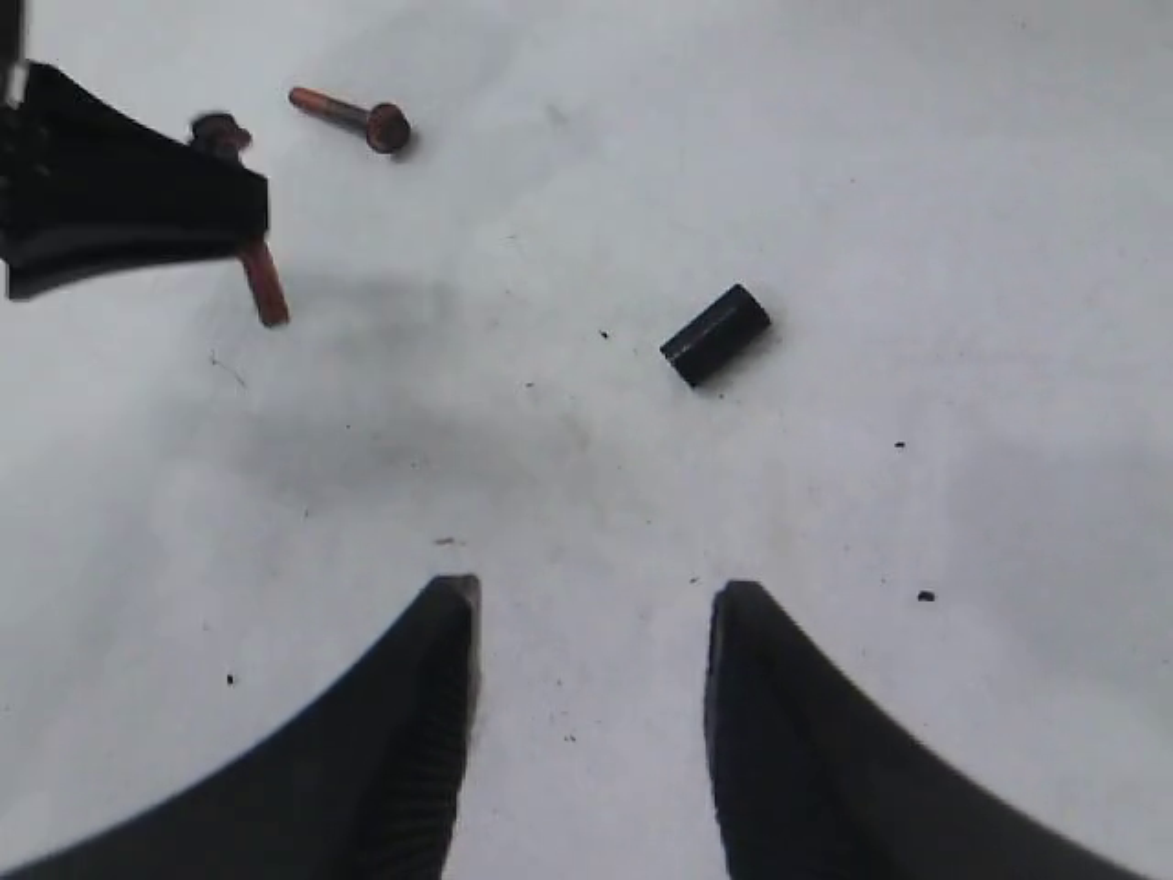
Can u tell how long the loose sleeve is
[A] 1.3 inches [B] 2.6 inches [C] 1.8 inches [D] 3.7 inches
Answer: [A] 1.3 inches
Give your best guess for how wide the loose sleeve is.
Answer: 0.7 inches.
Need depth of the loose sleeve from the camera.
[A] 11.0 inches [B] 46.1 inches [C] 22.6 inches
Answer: [A] 11.0 inches
